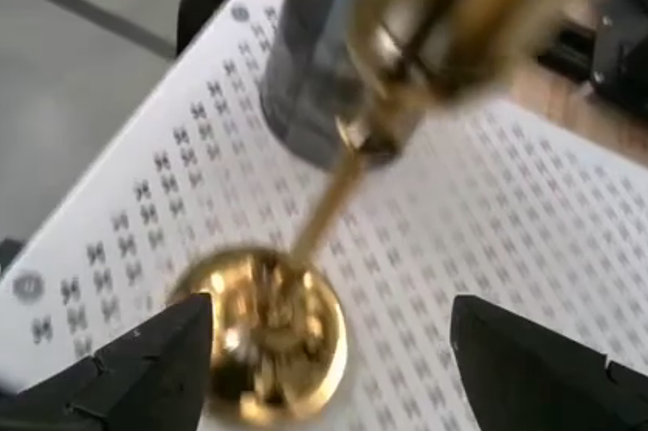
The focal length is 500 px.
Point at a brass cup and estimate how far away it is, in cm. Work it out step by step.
Location: (281, 346)
Edges: (237, 249), (296, 418)
Apparent span = √((296 − 237)² + (418 − 249)²) = 179 px
Physical span ≈ 6.4 cm
Depth = focal length × physical span / apparent span = 500 × 6.4 / 179 = 17.9 cm
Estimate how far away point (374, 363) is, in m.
0.184
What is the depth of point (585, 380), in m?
0.068
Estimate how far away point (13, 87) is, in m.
1.418
